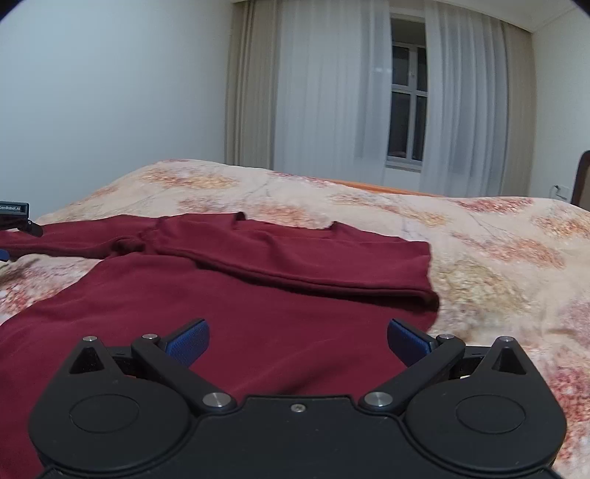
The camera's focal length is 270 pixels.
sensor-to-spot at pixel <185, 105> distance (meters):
2.00
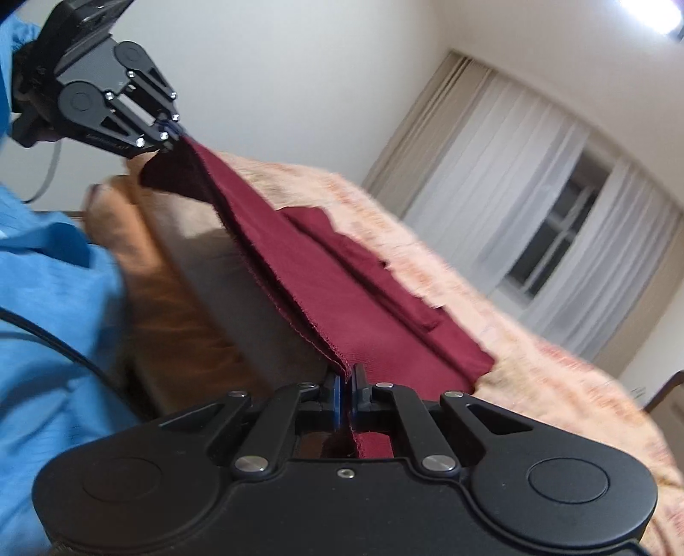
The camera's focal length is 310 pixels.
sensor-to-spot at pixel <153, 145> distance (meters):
0.20
